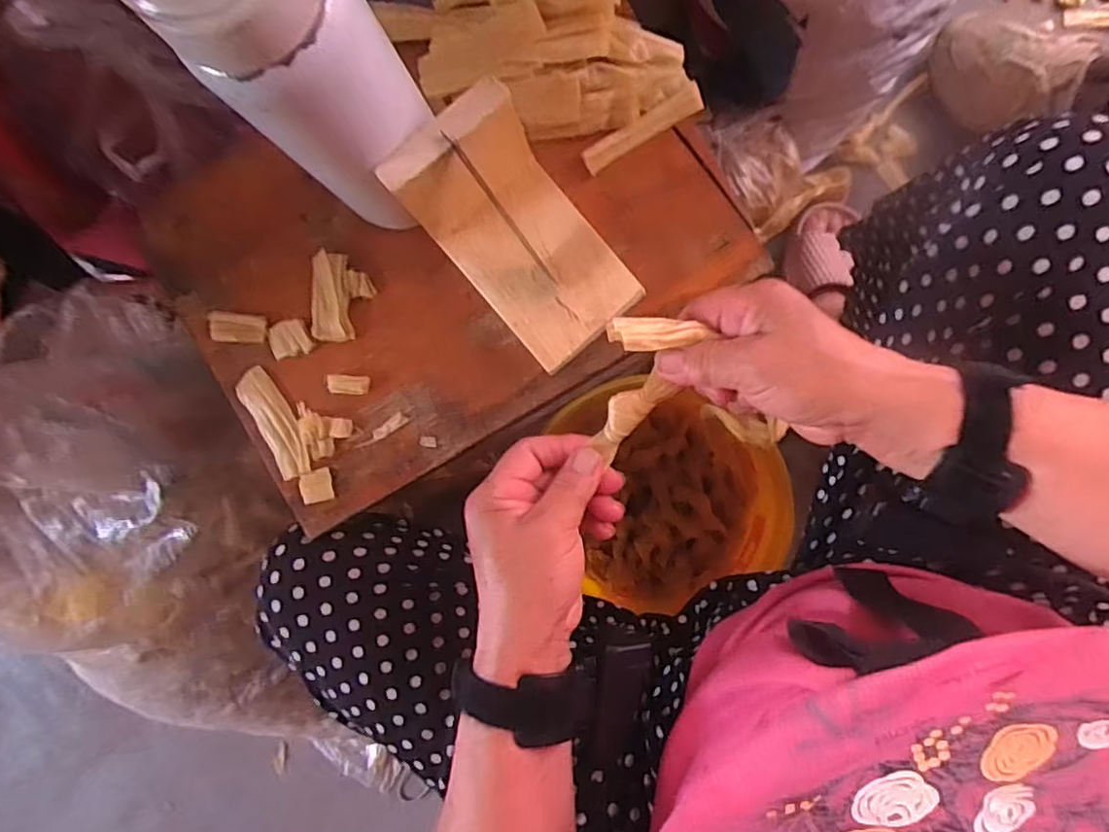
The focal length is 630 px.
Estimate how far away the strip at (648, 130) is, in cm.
37.6
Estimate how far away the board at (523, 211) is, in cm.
34.8
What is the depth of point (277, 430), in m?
0.40
